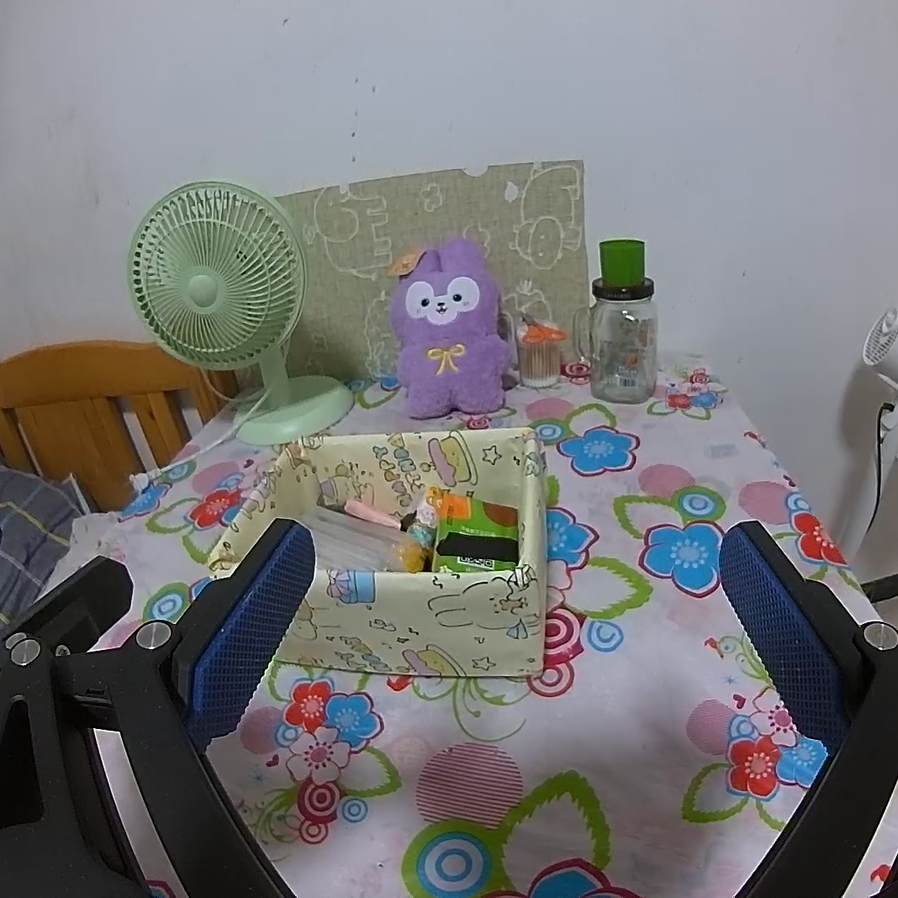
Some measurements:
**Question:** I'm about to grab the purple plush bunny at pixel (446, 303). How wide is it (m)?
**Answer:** 0.123 m

